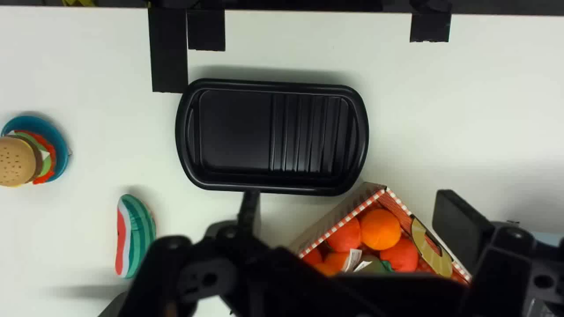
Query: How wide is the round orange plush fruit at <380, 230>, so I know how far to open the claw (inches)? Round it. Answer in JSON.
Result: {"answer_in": 2}
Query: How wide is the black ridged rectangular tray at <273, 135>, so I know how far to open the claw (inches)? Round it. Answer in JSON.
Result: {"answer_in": 6}
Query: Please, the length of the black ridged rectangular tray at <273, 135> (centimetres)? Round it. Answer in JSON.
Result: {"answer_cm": 26}
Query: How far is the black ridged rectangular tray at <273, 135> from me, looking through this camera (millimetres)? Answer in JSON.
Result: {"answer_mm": 452}
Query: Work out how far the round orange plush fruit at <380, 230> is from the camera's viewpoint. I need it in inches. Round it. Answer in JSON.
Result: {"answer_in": 17}
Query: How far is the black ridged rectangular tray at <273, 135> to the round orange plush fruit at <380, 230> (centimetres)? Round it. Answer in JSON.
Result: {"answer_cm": 20}
